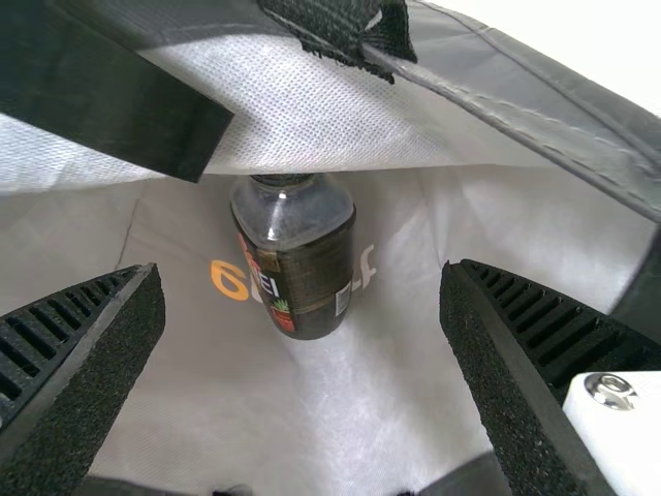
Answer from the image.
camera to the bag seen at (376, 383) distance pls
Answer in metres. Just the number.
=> 0.29
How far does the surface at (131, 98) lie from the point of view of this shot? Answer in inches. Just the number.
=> 4
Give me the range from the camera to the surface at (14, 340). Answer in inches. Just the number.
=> 3
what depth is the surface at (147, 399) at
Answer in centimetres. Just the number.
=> 20
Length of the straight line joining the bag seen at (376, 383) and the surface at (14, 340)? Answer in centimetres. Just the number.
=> 24
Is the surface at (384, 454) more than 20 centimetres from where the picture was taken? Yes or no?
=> yes
